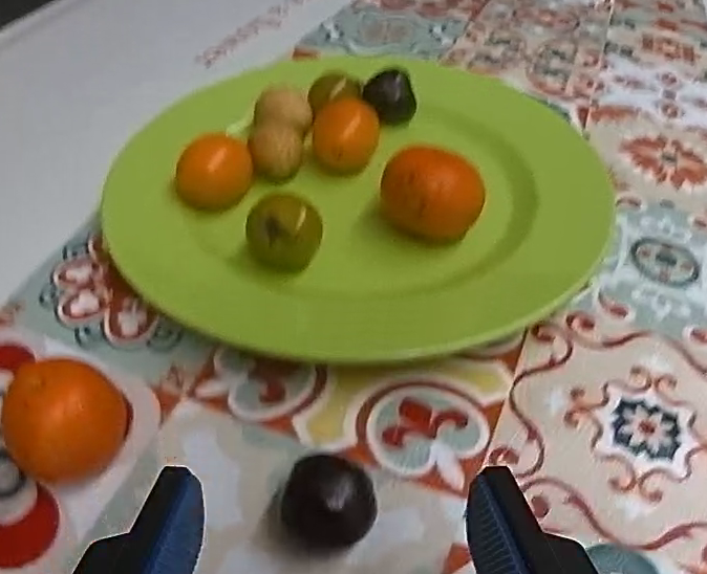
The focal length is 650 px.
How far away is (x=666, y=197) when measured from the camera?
0.287 meters

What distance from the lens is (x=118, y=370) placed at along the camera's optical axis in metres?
0.215

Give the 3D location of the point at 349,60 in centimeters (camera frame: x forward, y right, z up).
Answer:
(34.3, -0.2, 12.6)

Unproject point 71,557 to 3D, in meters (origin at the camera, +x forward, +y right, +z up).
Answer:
(0.163, -0.081, -0.078)

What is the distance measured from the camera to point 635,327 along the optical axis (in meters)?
0.226

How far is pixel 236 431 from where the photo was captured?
0.646ft

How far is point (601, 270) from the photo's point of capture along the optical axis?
248mm

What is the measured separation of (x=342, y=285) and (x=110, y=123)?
196 millimetres

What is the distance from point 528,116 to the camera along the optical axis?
0.302 metres

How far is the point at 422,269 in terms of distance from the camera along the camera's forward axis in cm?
24.1

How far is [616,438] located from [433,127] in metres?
0.183

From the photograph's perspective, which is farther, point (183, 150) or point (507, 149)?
point (507, 149)

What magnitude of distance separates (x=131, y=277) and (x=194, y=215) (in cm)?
5.4

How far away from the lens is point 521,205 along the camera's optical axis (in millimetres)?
264

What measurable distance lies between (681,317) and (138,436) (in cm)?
20.3

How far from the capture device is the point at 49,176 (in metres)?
0.307

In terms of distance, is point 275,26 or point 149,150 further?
point 275,26

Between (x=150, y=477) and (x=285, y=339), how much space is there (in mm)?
60

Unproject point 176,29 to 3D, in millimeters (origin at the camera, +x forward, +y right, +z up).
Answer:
(446, -131, 194)

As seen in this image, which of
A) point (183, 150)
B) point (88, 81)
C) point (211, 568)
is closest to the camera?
point (211, 568)

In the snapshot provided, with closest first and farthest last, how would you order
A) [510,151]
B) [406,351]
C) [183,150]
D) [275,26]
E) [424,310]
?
[406,351] < [424,310] < [183,150] < [510,151] < [275,26]

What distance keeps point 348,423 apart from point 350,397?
0.41 inches

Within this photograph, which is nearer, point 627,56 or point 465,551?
point 465,551
